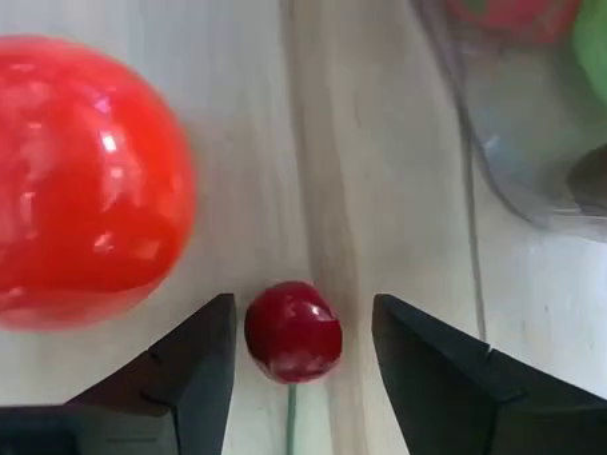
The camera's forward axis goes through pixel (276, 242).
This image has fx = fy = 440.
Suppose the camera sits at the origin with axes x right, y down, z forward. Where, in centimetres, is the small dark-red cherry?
0.4, 2.0, 9.9
